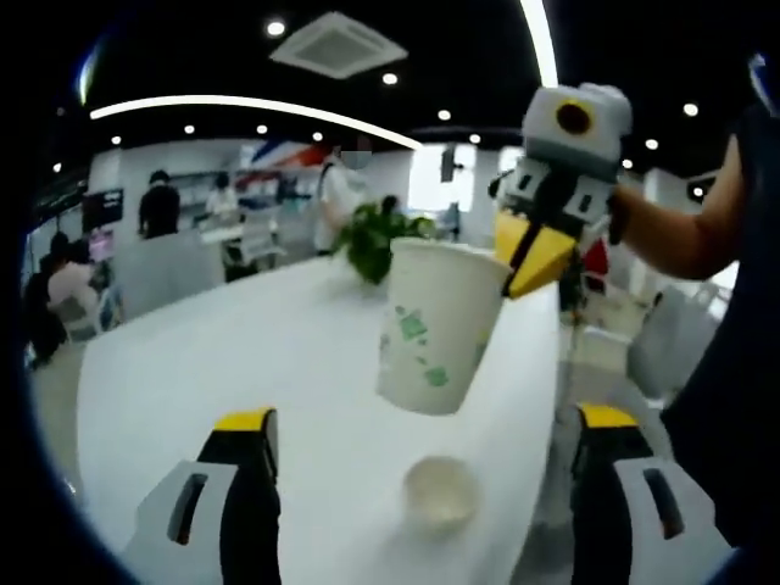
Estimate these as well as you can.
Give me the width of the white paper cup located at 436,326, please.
Just about 5.3 cm.
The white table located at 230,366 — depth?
Looks like 44.8 cm.
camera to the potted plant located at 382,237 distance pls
Somewhere near 73.6 cm.
